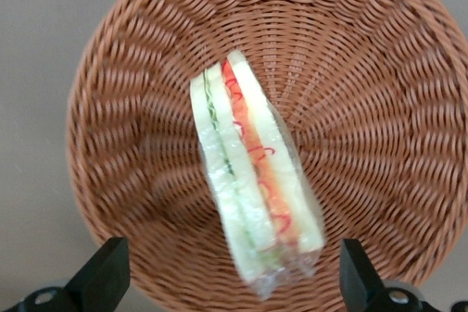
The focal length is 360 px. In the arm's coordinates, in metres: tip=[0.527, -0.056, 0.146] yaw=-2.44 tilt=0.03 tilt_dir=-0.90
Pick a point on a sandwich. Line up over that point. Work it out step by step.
Sandwich: at (251, 180)
Spot straight below the gripper: (240, 221)
Gap right in the picture ~ 0.005 m
Gap up in the picture ~ 0.020 m
Picture right, in the arm's axes = (cos(yaw), sin(yaw)) = (cos(-2.44), sin(-2.44)) = (-0.764, -0.645)
Picture up, in the arm's axes = (-sin(yaw), cos(yaw)) = (0.645, -0.764)
Move = gap right * picture right + gap up * picture up = 0.005 * (-0.764, -0.645) + 0.020 * (0.645, -0.764) = (0.009, -0.019) m
Goal = tip + move = (0.527, -0.056) + (0.009, -0.019) = (0.536, -0.075) m
Length of the move = sqrt(0.009**2 + (-0.019)**2) = 0.021 m
Lined up before moving (within 0.02 m)? 0.021 >= 0.02, so no
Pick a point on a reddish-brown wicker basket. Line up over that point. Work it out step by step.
Reddish-brown wicker basket: at (383, 87)
Spot straight below the gripper: (240, 221)
Gap right in the picture ~ 0.108 m
Gap up in the picture ~ 0.067 m
Picture right, in the arm's axes = (cos(yaw), sin(yaw)) = (cos(-2.44), sin(-2.44)) = (-0.764, -0.645)
Picture up, in the arm's axes = (-sin(yaw), cos(yaw)) = (0.645, -0.764)
Move = gap right * picture right + gap up * picture up = 0.108 * (-0.764, -0.645) + 0.067 * (0.645, -0.764) = (-0.039, -0.121) m
Goal = tip + move = (0.527, -0.056) + (-0.039, -0.121) = (0.488, -0.177) m
Length of the move = sqrt((-0.039)**2 + (-0.121)**2) = 0.127 m
Lined up before moving (within 0.02 m)? 0.127 >= 0.02, so no
